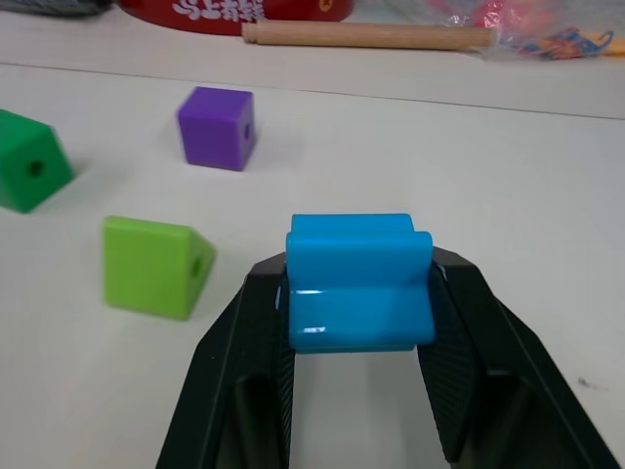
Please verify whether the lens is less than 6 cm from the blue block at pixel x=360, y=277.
Nope.
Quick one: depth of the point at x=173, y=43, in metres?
About 0.315 m from the camera.
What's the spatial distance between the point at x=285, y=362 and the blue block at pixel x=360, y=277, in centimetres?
Around 2.3 cm.
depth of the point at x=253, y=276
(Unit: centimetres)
The camera is 7.5 cm from the point at x=253, y=276.
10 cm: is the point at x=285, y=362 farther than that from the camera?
Nope.
